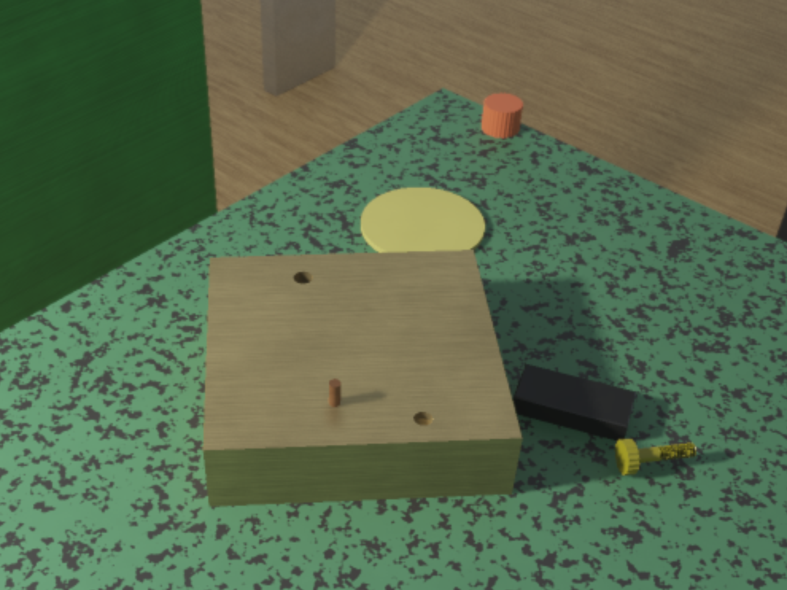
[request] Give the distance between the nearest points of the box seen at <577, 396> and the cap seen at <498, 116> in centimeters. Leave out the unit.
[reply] 27
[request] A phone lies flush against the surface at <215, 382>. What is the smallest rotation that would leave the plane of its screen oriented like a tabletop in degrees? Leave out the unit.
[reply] 0
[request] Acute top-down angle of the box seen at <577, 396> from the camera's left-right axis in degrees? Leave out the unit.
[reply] 18
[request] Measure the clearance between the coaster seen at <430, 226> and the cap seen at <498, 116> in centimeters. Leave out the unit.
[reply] 9
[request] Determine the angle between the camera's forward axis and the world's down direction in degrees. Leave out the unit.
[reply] 51
